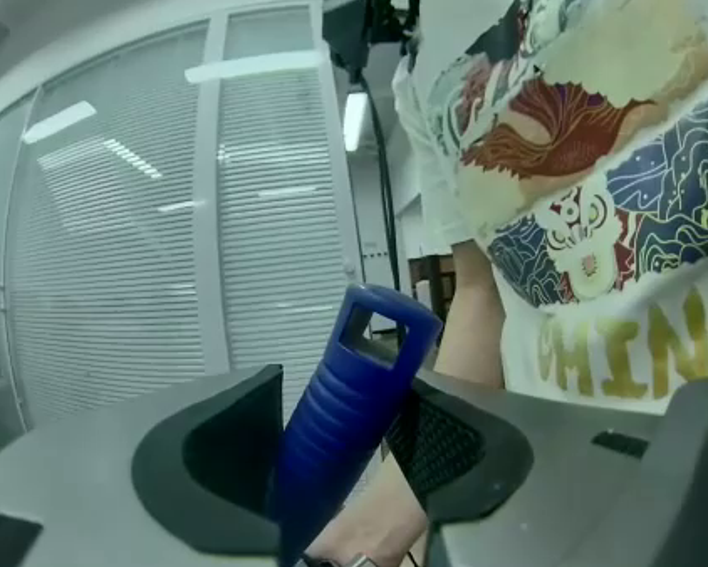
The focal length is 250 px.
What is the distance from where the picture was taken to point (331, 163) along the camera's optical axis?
79.6cm

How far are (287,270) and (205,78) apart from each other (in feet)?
2.883

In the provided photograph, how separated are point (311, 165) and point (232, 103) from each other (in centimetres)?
41.9

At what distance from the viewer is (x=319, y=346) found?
2.657 feet

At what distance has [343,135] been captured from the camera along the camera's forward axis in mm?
795

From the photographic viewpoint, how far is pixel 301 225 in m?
0.792

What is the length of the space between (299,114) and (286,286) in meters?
0.620

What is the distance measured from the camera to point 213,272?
0.757 meters

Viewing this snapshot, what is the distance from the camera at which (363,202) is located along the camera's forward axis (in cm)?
394.9

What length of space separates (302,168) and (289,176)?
55 millimetres

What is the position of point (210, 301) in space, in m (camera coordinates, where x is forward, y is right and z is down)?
(0.759, -0.466, 0.069)

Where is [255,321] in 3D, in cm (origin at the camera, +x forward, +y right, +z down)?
(78.3, -31.2, 12.8)

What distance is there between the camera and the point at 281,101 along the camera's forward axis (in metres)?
0.766

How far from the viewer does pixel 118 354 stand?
720mm
